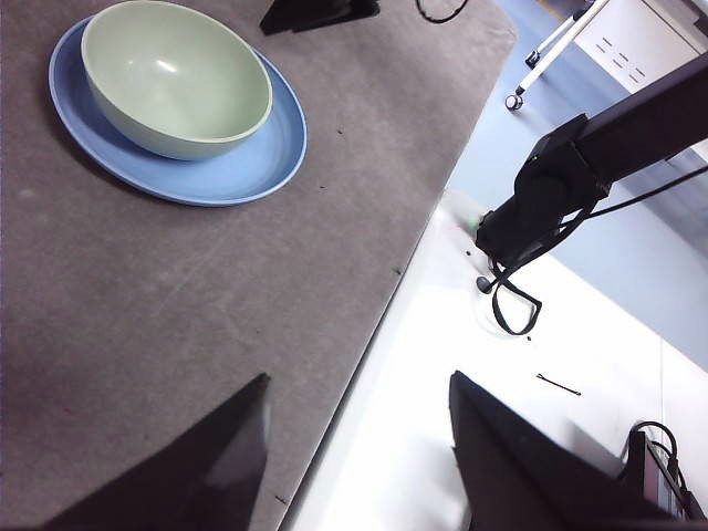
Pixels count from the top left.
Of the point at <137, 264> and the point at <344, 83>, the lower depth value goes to the point at <137, 264>.
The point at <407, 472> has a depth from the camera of 383 mm.
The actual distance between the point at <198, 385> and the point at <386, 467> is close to 151 mm.
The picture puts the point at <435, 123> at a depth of 615 mm.
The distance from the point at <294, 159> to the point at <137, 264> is 167 mm.
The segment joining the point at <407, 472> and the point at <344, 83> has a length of 409 mm.
